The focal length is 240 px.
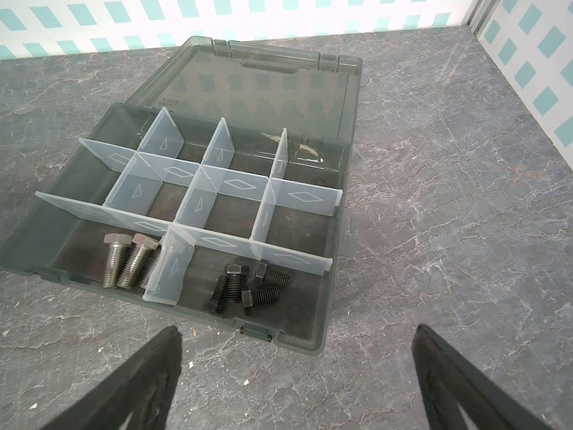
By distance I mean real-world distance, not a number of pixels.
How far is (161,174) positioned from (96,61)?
30.5 cm

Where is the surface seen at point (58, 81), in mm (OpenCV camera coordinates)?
(-375, -206, 406)

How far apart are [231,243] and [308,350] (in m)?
0.107

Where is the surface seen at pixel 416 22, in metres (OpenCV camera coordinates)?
(0.261, -0.360, 0.456)

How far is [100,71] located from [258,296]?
454 mm

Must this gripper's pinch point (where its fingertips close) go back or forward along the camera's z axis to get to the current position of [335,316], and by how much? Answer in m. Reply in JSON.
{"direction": "forward", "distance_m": 0.140}

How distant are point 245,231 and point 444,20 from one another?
557 millimetres

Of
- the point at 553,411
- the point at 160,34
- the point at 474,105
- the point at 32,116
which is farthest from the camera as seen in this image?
the point at 160,34

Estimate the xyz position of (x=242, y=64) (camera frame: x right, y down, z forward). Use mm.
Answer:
(-73, -235, 397)

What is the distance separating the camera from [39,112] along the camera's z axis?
37.6 centimetres

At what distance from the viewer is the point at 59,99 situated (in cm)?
38.8

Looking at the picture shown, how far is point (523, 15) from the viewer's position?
14.54 inches

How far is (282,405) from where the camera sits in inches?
8.28

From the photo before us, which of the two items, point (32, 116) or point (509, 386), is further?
point (32, 116)

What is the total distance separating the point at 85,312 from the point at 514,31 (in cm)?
72.3

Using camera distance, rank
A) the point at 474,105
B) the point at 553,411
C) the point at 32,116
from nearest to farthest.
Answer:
the point at 553,411, the point at 474,105, the point at 32,116

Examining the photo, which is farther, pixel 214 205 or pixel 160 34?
pixel 160 34

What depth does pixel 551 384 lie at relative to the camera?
20.4cm

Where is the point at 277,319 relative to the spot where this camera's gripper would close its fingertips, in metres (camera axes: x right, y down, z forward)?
(-0.012, 0.046, 0.139)

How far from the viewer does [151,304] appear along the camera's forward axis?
0.202m

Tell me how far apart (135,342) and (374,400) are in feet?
0.732

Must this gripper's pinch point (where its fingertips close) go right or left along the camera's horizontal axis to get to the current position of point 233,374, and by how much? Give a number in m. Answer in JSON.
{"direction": "left", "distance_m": 0.050}

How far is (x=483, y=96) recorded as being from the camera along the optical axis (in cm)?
34.8

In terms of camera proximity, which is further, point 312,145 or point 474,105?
point 474,105

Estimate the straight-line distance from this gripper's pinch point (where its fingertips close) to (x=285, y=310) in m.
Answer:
0.147

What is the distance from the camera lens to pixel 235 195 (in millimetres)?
291

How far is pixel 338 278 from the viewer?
250mm
